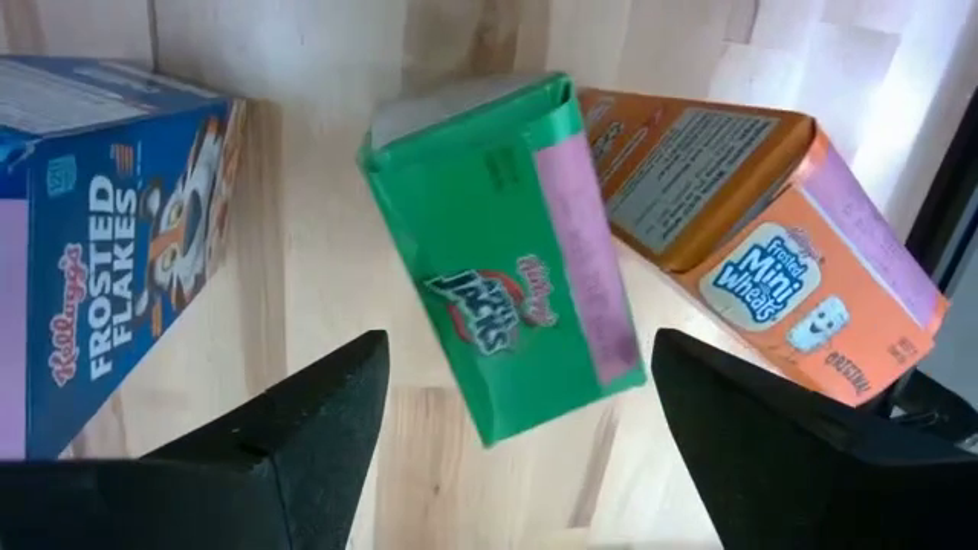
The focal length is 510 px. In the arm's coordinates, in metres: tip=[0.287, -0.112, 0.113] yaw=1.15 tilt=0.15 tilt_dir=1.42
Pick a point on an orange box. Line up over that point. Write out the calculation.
Orange box: pixel (764, 216)
Going straight down, the gripper lands at: (534, 359)
Offset right in the picture ≈ 0.049 m
Offset up in the picture ≈ 0.031 m
Picture right, in the arm's axes = (cos(yaw), sin(yaw)) = (cos(1.15), sin(1.15)) = (0.408, 0.913)
Picture up, in the arm's axes = (-sin(yaw), cos(yaw)) = (-0.913, 0.408)
Move = offset right × picture right + offset up × picture up = 0.049 × (0.408, 0.913) + 0.031 × (-0.913, 0.408) = (-0.008, 0.057) m
New position = tip + move = (0.287, -0.112) + (-0.008, 0.057) = (0.279, -0.055) m
Distance to move = √((-0.008)² + 0.057²) = 0.058 m
Lined up before the move (within 0.02 m)? 0.058 ≥ 0.02, so no
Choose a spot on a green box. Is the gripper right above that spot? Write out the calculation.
Green box: pixel (505, 260)
Going straight down, the gripper lands at: (534, 359)
Offset right in the picture ≈ -0.007 m
Offset up in the picture ≈ 0.023 m
Picture right, in the arm's axes = (cos(yaw), sin(yaw)) = (cos(1.15), sin(1.15)) = (0.408, 0.913)
Picture up, in the arm's axes = (-sin(yaw), cos(yaw)) = (-0.913, 0.408)
Move = offset right × picture right + offset up × picture up = -0.007 × (0.408, 0.913) + 0.023 × (-0.913, 0.408) = (-0.024, 0.003) m
New position = tip + move = (0.287, -0.112) + (-0.024, 0.003) = (0.263, -0.109) m
Distance to move = √((-0.024)² + 0.003²) = 0.024 m
Lined up (within 0.02 m)? 0.024 ≥ 0.02, so no
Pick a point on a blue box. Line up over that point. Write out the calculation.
Blue box: pixel (107, 260)
Going straight down, the gripper lands at: (534, 359)
Offset right in the picture ≈ -0.090 m
Offset up in the picture ≈ 0.021 m
Picture right, in the arm's axes = (cos(yaw), sin(yaw)) = (cos(1.15), sin(1.15)) = (0.408, 0.913)
Picture up, in the arm's axes = (-sin(yaw), cos(yaw)) = (-0.913, 0.408)
Move = offset right × picture right + offset up × picture up = -0.090 × (0.408, 0.913) + 0.021 × (-0.913, 0.408) = (-0.056, -0.074) m
New position = tip + move = (0.287, -0.112) + (-0.056, -0.074) = (0.231, -0.186) m
Distance to move = √((-0.056)² + (-0.074)²) = 0.093 m
Lined up before the move (within 0.02 m)? 0.093 ≥ 0.02, so no
